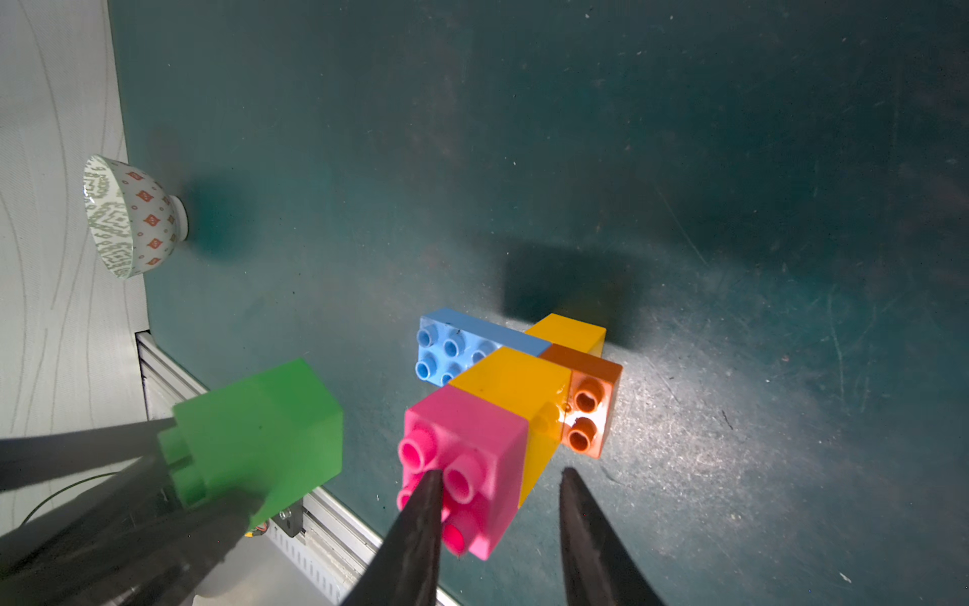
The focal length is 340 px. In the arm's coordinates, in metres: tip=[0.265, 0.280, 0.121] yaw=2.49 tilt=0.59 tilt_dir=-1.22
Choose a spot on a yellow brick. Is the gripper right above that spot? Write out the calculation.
Yellow brick: pixel (570, 333)
Where the gripper would land: (493, 491)
Error right in the picture: about -0.006 m, after correcting for the viewing angle (in raw pixels, the point is right of the landing spot)
Error up in the picture: about 0.022 m
Picture right, in the arm's axes = (cos(yaw), sin(yaw)) = (cos(2.49), sin(2.49)) = (-0.795, 0.606)
Picture up, in the arm's axes = (-sin(yaw), cos(yaw)) = (-0.606, -0.795)
Move = error right * picture right + error up * picture up = -0.006 * (-0.795, 0.606) + 0.022 * (-0.606, -0.795) = (-0.009, -0.021) m
New position = tip + move = (0.265, 0.280) + (-0.009, -0.021) = (0.256, 0.259) m
Length of the move = sqrt((-0.009)^2 + (-0.021)^2) = 0.023 m
Lined up (within 0.02 m)? 0.023 >= 0.02, so no
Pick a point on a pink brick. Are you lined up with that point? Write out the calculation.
Pink brick: pixel (466, 436)
Where the gripper would land: (493, 491)
Error right in the picture: about -0.006 m
Error up in the picture: about 0.017 m
Picture right, in the arm's axes = (cos(yaw), sin(yaw)) = (cos(2.49), sin(2.49)) = (-0.795, 0.606)
Picture up, in the arm's axes = (-sin(yaw), cos(yaw)) = (-0.606, -0.795)
Move = error right * picture right + error up * picture up = -0.006 * (-0.795, 0.606) + 0.017 * (-0.606, -0.795) = (-0.006, -0.017) m
New position = tip + move = (0.265, 0.280) + (-0.006, -0.017) = (0.259, 0.263) m
Length of the move = sqrt((-0.006)^2 + (-0.017)^2) = 0.018 m
Lined up (within 0.02 m)? 0.018 < 0.02, so yes
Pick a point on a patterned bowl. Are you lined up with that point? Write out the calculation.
Patterned bowl: pixel (136, 217)
Where the gripper would land: (493, 491)
Error right in the picture: about -0.433 m
Error up in the picture: about 0.083 m
Picture right, in the arm's axes = (cos(yaw), sin(yaw)) = (cos(2.49), sin(2.49)) = (-0.795, 0.606)
Picture up, in the arm's axes = (-sin(yaw), cos(yaw)) = (-0.606, -0.795)
Move = error right * picture right + error up * picture up = -0.433 * (-0.795, 0.606) + 0.083 * (-0.606, -0.795) = (0.294, -0.328) m
New position = tip + move = (0.265, 0.280) + (0.294, -0.328) = (0.559, -0.048) m
Length of the move = sqrt(0.294^2 + (-0.328)^2) = 0.440 m
Lined up (within 0.02 m)? 0.440 >= 0.02, so no
